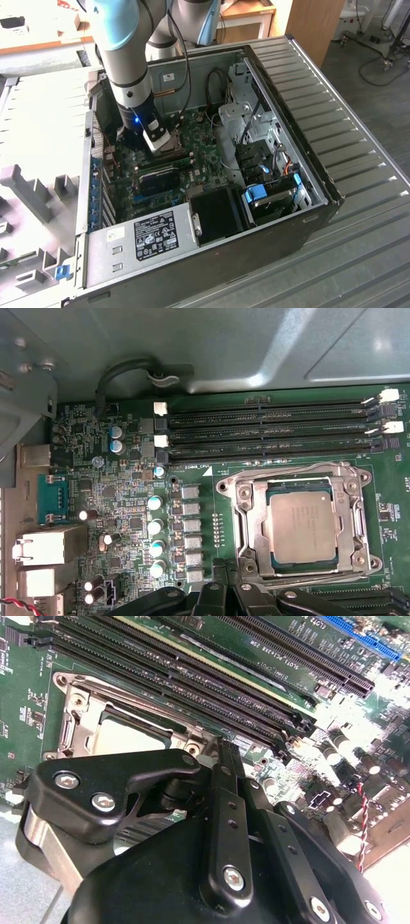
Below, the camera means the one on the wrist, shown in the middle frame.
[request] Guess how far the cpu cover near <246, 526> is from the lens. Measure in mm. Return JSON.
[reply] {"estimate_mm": 159}
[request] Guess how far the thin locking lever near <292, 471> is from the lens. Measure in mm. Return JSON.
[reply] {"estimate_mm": 163}
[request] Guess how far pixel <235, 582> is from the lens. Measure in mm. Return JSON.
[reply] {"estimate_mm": 113}
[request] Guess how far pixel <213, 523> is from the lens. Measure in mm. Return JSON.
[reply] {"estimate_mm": 165}
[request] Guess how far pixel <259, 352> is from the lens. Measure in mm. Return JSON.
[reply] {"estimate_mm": 135}
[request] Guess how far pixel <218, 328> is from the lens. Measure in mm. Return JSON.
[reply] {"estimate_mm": 113}
